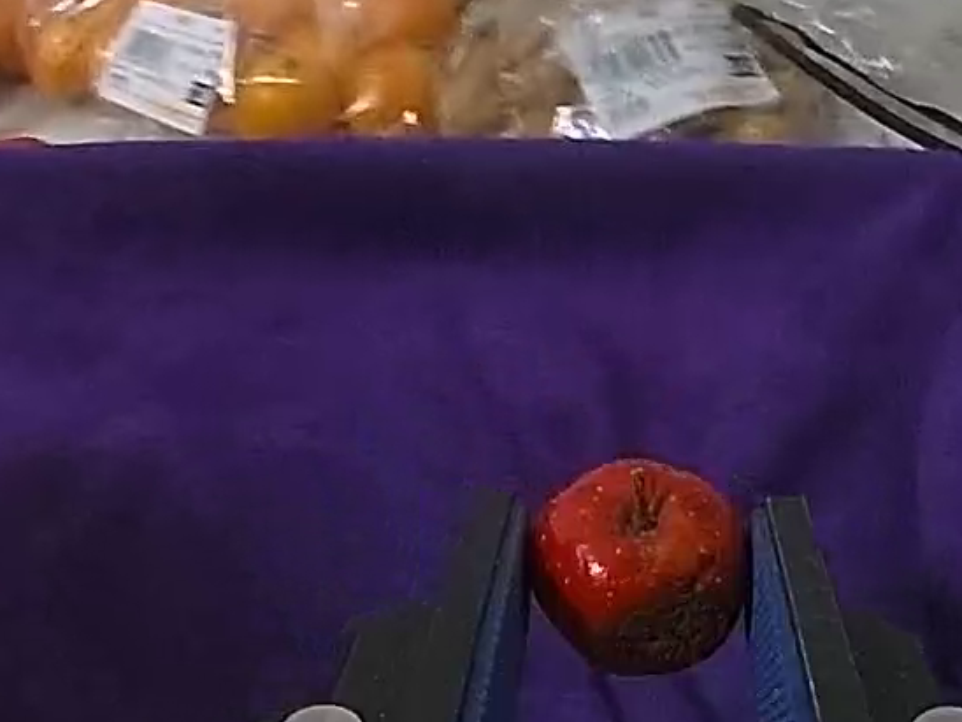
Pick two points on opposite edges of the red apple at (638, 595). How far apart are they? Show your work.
Actual size ≈ 2.4 cm
Endpoints: (638, 461), (638, 673)
Size in the image = 673 - 461 = 212 px
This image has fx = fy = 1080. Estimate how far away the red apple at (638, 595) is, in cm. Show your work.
Depth = focal length * actual size / size in the image = 1080 * 2.4 / 212 = 12.2 cm
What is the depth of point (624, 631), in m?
0.111
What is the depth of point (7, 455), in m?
0.218
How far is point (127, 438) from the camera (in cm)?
22.3
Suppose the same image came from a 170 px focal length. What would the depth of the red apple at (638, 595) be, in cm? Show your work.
Depth = focal length * actual size / size in the image = 170 * 2.4 / 212 = 1.9 cm
